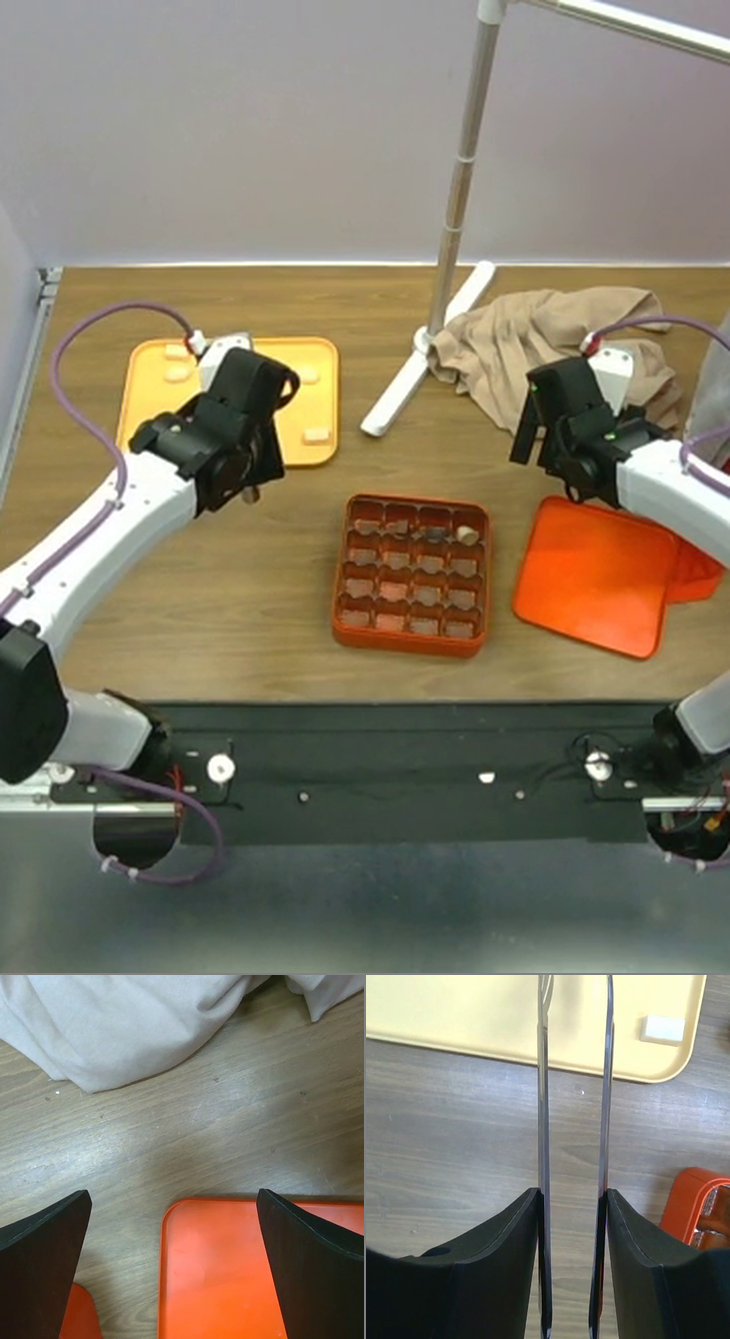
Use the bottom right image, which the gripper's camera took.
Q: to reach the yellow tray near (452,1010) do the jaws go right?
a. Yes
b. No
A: b. No
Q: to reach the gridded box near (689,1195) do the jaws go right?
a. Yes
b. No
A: a. Yes
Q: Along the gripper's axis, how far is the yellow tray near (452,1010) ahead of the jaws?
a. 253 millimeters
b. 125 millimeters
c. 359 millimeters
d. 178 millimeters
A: d. 178 millimeters
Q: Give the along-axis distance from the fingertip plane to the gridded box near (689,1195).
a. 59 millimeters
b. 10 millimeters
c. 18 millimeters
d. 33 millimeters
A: a. 59 millimeters
